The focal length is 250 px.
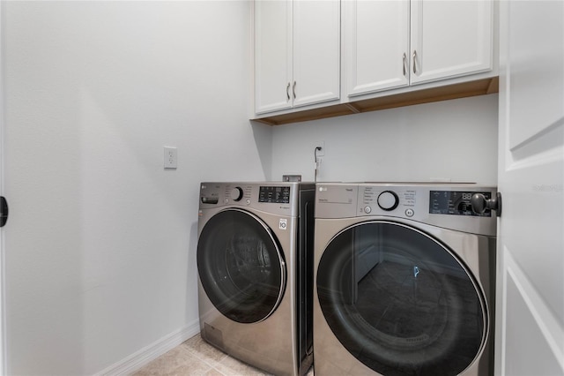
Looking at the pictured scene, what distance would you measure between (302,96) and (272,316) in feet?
4.23

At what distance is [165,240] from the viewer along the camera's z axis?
1408mm

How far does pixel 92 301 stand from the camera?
1134 millimetres

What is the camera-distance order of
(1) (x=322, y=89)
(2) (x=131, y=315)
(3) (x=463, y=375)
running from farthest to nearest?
1. (1) (x=322, y=89)
2. (2) (x=131, y=315)
3. (3) (x=463, y=375)

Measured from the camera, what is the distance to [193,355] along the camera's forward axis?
1380 millimetres

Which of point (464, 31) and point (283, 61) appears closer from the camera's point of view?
point (464, 31)

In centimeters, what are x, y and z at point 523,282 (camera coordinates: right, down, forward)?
(45, 18, 47)

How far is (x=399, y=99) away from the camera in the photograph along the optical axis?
5.03 feet

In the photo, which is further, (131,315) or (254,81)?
(254,81)

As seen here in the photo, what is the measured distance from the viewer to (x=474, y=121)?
145 centimetres

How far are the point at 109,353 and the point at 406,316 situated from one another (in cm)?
132

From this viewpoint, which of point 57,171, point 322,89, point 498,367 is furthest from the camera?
point 322,89

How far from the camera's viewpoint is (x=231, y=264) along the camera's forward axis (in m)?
1.36

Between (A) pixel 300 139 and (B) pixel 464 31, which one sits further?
(A) pixel 300 139

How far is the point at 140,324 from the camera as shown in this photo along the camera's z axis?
1.31m

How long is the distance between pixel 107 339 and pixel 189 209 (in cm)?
72

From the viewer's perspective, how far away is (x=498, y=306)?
0.72 meters

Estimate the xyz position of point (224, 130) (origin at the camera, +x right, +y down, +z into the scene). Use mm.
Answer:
(-393, -393, 1734)

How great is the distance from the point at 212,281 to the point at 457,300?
44.7 inches

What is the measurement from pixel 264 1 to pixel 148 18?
0.87 meters

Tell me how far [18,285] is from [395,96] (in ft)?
6.31

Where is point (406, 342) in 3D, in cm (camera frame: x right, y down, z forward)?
(47, 58, 96)

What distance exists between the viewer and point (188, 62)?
4.96ft
